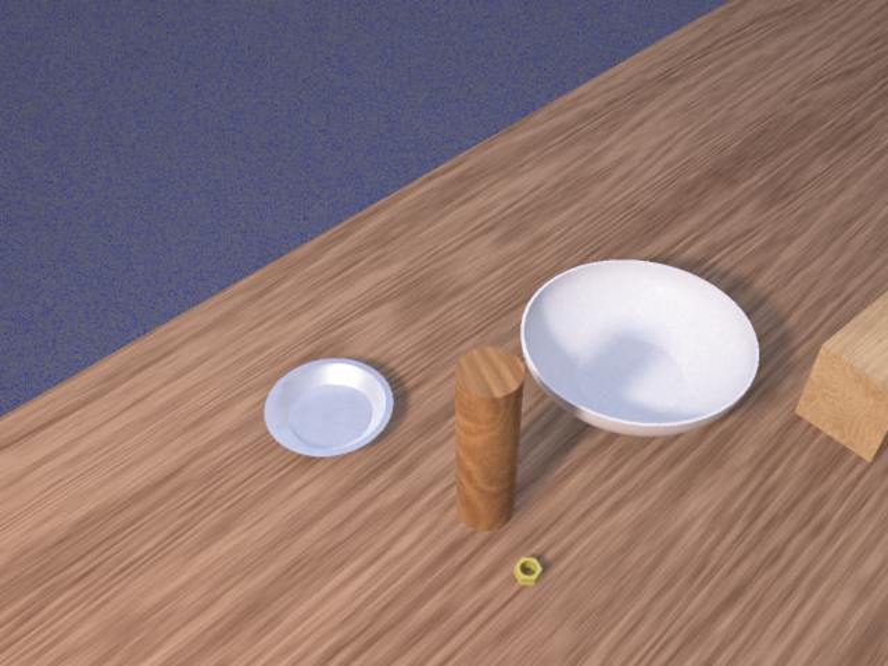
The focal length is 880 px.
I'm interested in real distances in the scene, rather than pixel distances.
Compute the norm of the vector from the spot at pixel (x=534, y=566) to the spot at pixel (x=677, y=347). ~14.6cm
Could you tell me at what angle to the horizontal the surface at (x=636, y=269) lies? ~76°
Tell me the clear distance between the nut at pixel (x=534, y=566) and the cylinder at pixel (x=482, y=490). ~1.9cm
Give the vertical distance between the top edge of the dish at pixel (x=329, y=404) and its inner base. ~0.7cm
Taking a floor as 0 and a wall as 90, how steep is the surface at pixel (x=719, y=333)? ~47°
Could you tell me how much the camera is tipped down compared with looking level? ~45°
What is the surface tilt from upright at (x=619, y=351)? ~90°
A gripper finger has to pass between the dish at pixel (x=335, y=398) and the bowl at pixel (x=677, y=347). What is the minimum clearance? ~6.5cm
